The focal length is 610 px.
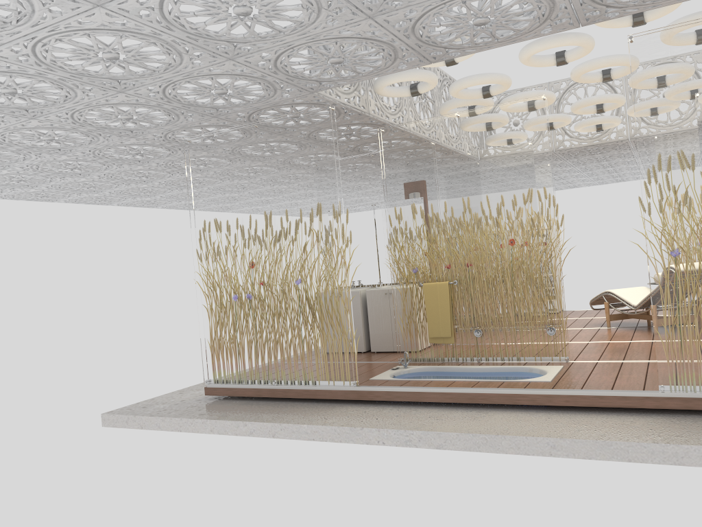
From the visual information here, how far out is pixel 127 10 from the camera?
148 inches

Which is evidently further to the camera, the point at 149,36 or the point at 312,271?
the point at 312,271

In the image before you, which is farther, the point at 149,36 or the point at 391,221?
the point at 391,221

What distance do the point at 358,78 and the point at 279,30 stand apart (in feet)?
4.50

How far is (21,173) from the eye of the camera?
8488 mm

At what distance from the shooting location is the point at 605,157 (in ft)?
38.9

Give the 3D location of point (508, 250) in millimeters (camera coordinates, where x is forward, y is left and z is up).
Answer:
(6125, -1585, 135)

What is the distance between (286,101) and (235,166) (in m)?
0.82

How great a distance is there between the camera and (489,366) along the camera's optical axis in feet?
19.7

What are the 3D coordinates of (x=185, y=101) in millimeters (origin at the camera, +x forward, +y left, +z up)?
(5776, 1573, 1534)

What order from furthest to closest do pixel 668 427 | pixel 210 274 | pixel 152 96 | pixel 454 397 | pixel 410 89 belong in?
pixel 410 89
pixel 210 274
pixel 152 96
pixel 454 397
pixel 668 427

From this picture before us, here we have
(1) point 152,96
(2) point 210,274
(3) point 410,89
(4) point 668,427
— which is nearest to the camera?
(4) point 668,427

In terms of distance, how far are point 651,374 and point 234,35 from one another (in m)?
4.24

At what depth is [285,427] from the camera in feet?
16.9

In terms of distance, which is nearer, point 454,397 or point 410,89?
point 454,397

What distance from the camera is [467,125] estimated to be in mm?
6274

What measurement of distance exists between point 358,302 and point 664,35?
4.53 meters

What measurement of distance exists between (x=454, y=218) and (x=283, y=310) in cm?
203

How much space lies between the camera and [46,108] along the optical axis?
18.3 feet

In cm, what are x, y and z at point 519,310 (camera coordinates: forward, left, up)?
(609, -169, -47)

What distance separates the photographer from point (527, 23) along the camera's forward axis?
4561 millimetres

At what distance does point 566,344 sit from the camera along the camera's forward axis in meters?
5.90

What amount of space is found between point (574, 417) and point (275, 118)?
3.75 m
